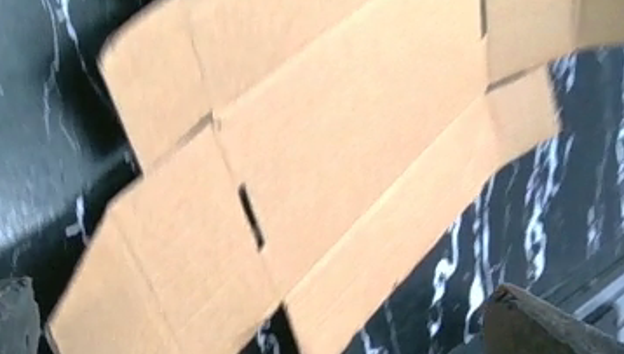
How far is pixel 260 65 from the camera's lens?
10.83 inches

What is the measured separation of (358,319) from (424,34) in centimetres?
13.5

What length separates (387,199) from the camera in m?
0.36

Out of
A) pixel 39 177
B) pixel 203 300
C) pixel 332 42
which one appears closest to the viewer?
pixel 39 177

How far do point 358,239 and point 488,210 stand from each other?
12.8 cm

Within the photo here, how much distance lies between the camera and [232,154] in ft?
0.90

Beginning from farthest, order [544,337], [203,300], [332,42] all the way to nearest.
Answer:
[332,42] > [203,300] > [544,337]

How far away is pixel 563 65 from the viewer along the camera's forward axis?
0.50 m

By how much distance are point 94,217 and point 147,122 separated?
36 mm

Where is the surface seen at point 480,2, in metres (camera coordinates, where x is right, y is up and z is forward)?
(0.082, 0.085, 0.380)

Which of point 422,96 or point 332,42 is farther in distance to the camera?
point 422,96

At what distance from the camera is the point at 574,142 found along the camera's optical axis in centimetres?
52.5

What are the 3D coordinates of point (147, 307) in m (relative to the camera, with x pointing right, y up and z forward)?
(-0.055, -0.044, 0.247)

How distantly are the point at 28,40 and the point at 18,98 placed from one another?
0.02 metres

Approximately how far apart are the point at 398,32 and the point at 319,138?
64 millimetres

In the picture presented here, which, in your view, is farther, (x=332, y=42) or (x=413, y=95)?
(x=413, y=95)

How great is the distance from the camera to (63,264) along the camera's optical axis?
0.23 meters

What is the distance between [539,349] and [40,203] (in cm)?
16.1

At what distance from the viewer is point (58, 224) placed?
0.23 metres

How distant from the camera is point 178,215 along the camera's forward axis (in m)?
0.26

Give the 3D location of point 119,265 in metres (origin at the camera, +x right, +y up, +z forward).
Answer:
(-0.062, -0.028, 0.237)

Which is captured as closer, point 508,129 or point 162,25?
point 162,25

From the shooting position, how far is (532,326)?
125mm
